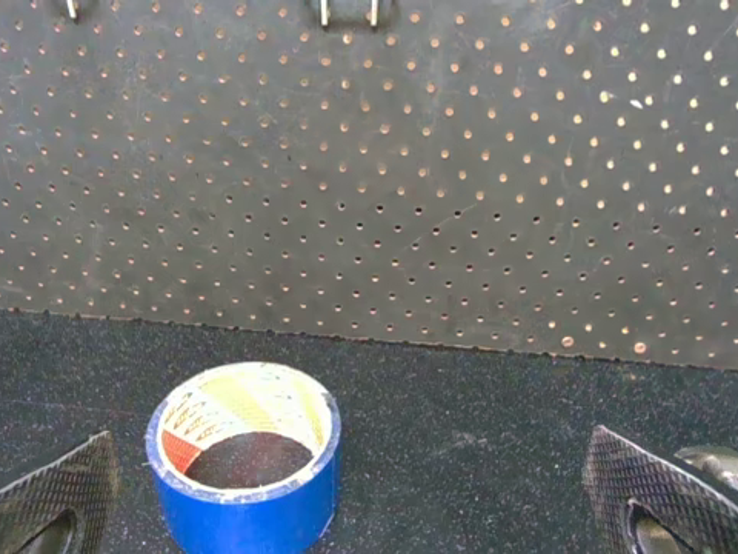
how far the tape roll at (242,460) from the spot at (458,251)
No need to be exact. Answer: About 7 in
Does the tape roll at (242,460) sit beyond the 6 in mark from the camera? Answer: Yes
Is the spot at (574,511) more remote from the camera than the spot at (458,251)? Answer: No
